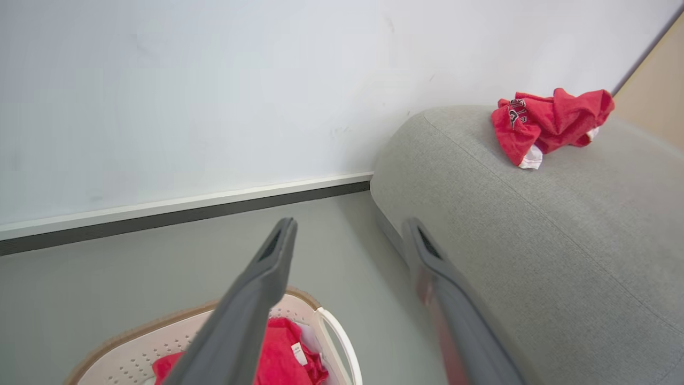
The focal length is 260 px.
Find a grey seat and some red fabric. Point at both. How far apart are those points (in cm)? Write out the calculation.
Grey seat: pixel (559, 236), depth ≈ 33.7 cm
Red fabric: pixel (547, 122), depth ≈ 37.8 cm
Difference in the image plane ≈ 16.5 cm
Depth difference = 37.8 - 33.7 = 4.1 cm
Distance = √(difference in the image plane² + depth difference²) = √(16.5² + 4.1²) = 17.0 cm
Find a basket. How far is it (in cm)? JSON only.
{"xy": [117, 365], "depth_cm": 29.1}
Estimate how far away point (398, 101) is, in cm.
64.8
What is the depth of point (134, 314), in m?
0.436
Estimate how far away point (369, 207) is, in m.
0.775
